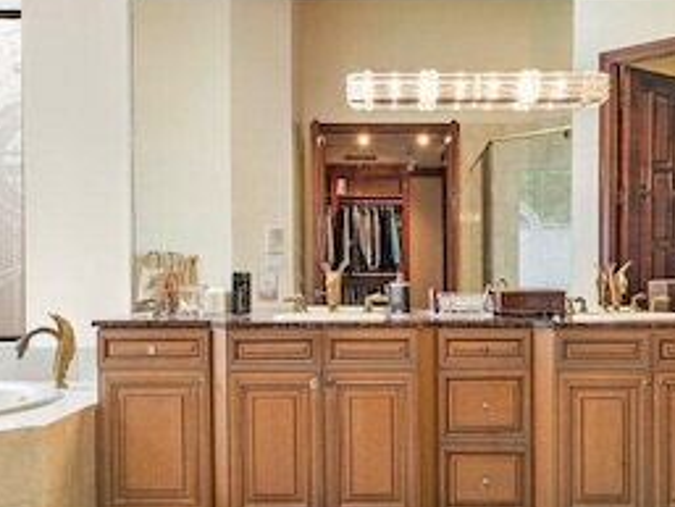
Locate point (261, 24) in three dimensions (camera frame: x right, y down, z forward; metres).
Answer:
(-0.35, -1.10, 3.88)

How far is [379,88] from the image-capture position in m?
3.84

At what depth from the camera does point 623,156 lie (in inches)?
148

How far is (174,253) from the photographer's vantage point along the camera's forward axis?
12.7ft

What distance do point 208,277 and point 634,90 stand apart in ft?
7.37

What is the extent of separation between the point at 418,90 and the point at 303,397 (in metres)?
1.56

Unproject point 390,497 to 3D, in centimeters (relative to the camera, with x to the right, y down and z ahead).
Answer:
(23, 104, 335)

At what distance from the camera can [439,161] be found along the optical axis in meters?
3.85

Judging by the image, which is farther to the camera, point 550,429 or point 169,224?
point 169,224

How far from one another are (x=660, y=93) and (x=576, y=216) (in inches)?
28.8

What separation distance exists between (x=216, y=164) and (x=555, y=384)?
1.89 meters

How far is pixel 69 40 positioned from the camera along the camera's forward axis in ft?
12.8

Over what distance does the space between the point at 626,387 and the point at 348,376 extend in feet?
3.88

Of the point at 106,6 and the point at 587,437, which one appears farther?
the point at 106,6

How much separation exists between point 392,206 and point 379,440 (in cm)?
115

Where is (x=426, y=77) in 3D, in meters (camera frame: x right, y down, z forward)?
(0.44, -0.85, 3.83)

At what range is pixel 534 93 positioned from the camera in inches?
149

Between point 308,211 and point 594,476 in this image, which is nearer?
point 594,476

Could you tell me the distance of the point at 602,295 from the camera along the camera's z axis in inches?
147

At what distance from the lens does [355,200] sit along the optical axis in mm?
3870

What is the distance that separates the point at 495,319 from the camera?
3.42 metres
